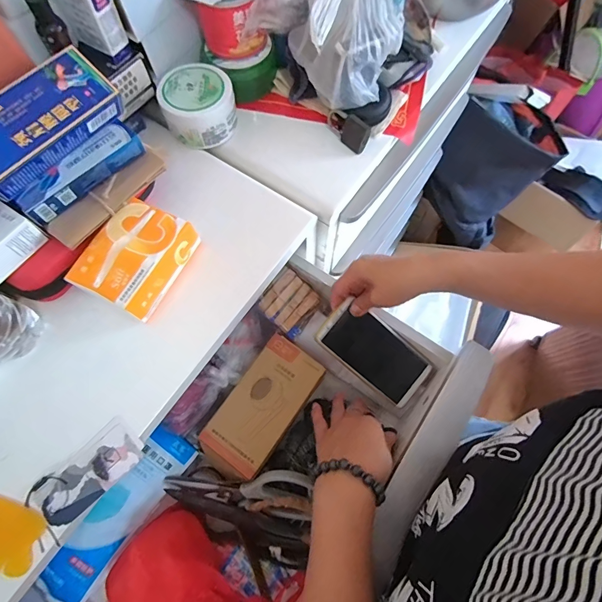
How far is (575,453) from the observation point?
9.43 inches

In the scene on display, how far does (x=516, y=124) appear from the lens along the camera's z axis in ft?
3.403

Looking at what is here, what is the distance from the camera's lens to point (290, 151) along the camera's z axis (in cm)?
51.1

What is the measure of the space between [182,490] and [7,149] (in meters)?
0.406

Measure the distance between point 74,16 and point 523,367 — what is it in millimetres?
1530

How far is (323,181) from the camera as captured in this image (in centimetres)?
50.2

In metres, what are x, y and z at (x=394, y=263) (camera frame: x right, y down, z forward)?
(0.103, -0.042, 0.408)

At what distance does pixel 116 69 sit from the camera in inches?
17.53

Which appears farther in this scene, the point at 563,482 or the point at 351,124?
the point at 351,124

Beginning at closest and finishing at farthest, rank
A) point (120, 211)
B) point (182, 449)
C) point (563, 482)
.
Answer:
point (563, 482) → point (120, 211) → point (182, 449)

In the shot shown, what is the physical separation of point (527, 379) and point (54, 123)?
1.513 m

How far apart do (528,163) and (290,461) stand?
0.986 meters

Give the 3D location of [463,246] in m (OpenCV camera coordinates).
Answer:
(0.523, -0.176, 1.187)

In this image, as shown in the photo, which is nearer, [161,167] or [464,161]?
[161,167]

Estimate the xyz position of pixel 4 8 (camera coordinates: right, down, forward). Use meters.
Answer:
(-0.303, -0.299, 0.376)

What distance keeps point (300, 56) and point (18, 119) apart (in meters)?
0.330

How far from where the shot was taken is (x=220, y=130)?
1.588 feet

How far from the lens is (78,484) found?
0.358m

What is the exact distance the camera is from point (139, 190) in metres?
0.419

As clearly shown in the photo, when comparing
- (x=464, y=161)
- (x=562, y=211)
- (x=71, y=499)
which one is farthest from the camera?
(x=562, y=211)

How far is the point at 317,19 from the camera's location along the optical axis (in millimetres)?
359

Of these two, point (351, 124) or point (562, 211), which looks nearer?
point (351, 124)

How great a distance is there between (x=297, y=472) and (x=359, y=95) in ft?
1.544
